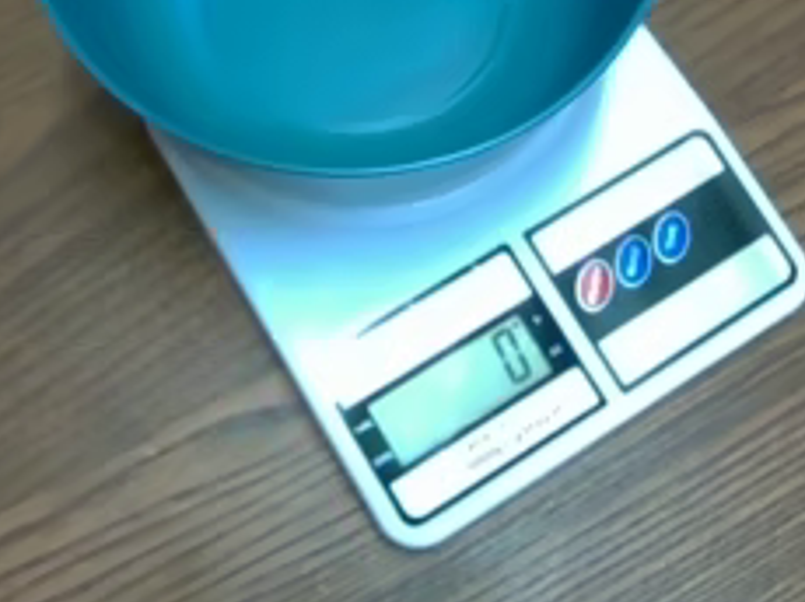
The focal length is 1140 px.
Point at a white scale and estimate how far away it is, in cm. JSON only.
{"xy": [498, 295], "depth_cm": 33.7}
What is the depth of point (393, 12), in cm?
35.0
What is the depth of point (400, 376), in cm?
32.9
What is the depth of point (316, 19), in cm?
34.8
